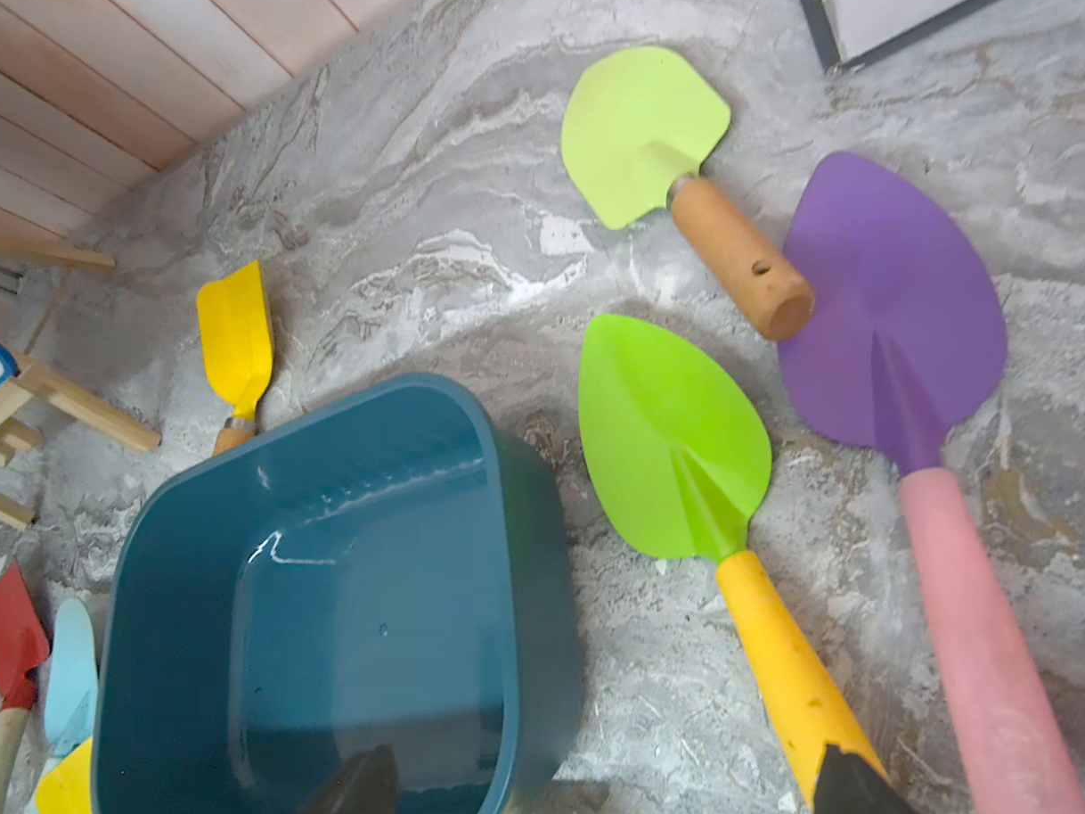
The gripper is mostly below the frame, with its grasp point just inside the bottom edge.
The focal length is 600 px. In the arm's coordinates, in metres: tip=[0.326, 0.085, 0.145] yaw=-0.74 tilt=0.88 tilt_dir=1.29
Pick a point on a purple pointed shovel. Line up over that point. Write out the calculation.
Purple pointed shovel: pixel (896, 359)
Spot straight below the gripper: (777, 715)
Gap right in the picture ≈ 0.047 m
Gap up in the picture ≈ 0.110 m
Picture right, in the arm's axes = (cos(yaw), sin(yaw)) = (cos(-0.74), sin(-0.74)) = (0.738, -0.674)
Picture up, in the arm's axes = (-sin(yaw), cos(yaw)) = (0.674, 0.738)
Move = gap right · picture right + gap up · picture up = 0.047 · (0.738, -0.674) + 0.110 · (0.674, 0.738) = (0.109, 0.050) m
Goal = tip + move = (0.326, 0.085) + (0.109, 0.050) = (0.435, 0.135) m
Distance to move = √(0.109² + 0.050²) = 0.120 m
Already lined up (within 0.02 m)? 0.120 ≥ 0.02, so no
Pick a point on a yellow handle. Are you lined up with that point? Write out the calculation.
Yellow handle: pixel (813, 720)
Spot straight below the gripper: (777, 715)
Gap right in the picture ≈ 0.011 m
Gap up in the picture ≈ -0.001 m
Picture right, in the arm's axes = (cos(yaw), sin(yaw)) = (cos(-0.74), sin(-0.74)) = (0.738, -0.674)
Picture up, in the arm's axes = (-sin(yaw), cos(yaw)) = (0.674, 0.738)
Move = gap right · picture right + gap up · picture up = 0.011 · (0.738, -0.674) + (-0.001) · (0.674, 0.738) = (0.007, -0.008) m
Goal = tip + move = (0.326, 0.085) + (0.007, -0.008) = (0.333, 0.077) m
Distance to move = √(0.007² + (-0.008)²) = 0.011 m
Lined up (within 0.02 m)? 0.011 < 0.02, so yes
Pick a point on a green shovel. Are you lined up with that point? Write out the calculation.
Green shovel: pixel (671, 426)
Spot straight below the gripper: (777, 715)
Gap right in the picture ≈ -0.040 m
Gap up in the picture ≈ 0.100 m
Picture right, in the arm's axes = (cos(yaw), sin(yaw)) = (cos(-0.74), sin(-0.74)) = (0.738, -0.674)
Picture up, in the arm's axes = (-sin(yaw), cos(yaw)) = (0.674, 0.738)
Move = gap right · picture right + gap up · picture up = -0.040 · (0.738, -0.674) + 0.100 · (0.674, 0.738) = (0.038, 0.101) m
Goal = tip + move = (0.326, 0.085) + (0.038, 0.101) = (0.364, 0.186) m
Distance to move = √(0.038² + 0.101²) = 0.108 m
Lined up (within 0.02 m)? 0.108 ≥ 0.02, so no
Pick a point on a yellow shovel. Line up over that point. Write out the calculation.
Yellow shovel: pixel (231, 300)
Spot straight below the gripper: (777, 715)
Gap right in the picture ≈ -0.350 m
Gap up in the picture ≈ 0.225 m
Picture right, in the arm's axes = (cos(yaw), sin(yaw)) = (cos(-0.74), sin(-0.74)) = (0.738, -0.674)
Picture up, in the arm's axes = (-sin(yaw), cos(yaw)) = (0.674, 0.738)
Move = gap right · picture right + gap up · picture up = -0.350 · (0.738, -0.674) + 0.225 · (0.674, 0.738) = (-0.107, 0.402) m
Goal = tip + move = (0.326, 0.085) + (-0.107, 0.402) = (0.219, 0.487) m
Distance to move = √((-0.107)² + 0.402²) = 0.416 m
Already lined up (within 0.02 m)? 0.416 ≥ 0.02, so no
